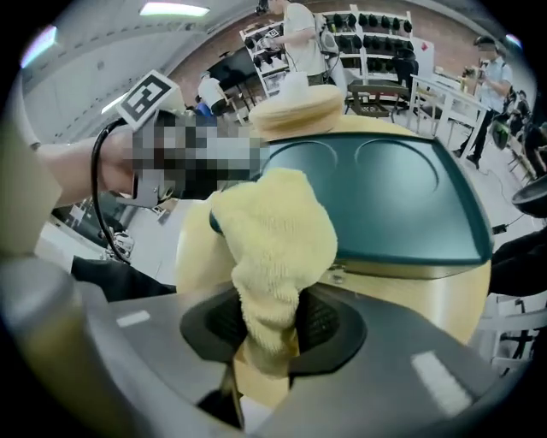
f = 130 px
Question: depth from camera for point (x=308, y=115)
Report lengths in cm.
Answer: I'd say 21.8 cm.

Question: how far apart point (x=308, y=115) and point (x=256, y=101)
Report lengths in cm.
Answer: approx 374.9 cm

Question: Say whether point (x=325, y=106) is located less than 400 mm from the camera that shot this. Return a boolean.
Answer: True

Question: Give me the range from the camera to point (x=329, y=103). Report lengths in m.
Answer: It's roughly 0.197 m from the lens.

